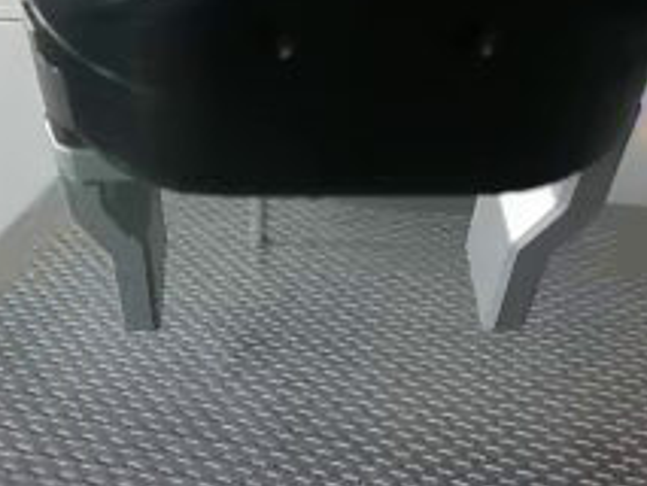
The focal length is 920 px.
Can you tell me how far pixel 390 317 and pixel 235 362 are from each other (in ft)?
0.470

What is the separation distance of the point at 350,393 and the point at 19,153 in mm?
1098

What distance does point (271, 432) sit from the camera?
63.6cm

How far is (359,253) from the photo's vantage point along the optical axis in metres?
0.871

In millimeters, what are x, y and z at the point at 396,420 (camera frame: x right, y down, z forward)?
(51, 126, 654)

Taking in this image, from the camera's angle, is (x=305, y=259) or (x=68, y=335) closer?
(x=68, y=335)

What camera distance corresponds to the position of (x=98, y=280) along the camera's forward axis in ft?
2.646

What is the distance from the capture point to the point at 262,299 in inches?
31.14

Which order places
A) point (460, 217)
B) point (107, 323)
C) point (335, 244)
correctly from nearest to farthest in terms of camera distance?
point (107, 323)
point (335, 244)
point (460, 217)

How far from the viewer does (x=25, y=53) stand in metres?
1.497

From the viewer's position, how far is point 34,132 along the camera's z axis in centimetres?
156.6

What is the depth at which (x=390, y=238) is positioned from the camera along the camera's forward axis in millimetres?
898

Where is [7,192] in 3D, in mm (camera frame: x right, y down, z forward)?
(-570, -91, 1634)

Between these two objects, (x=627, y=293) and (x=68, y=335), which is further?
(x=627, y=293)

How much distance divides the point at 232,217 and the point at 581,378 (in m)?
0.383

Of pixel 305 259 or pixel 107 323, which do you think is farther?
pixel 305 259

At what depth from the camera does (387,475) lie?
0.605 metres

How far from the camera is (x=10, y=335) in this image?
727 millimetres

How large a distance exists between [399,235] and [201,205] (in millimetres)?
207

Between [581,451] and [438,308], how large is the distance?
191 mm

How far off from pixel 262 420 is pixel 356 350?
0.376ft

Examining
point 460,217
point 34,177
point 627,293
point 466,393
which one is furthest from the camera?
point 34,177

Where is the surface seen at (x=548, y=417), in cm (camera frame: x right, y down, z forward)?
(15.9, 12.4, 66.7)
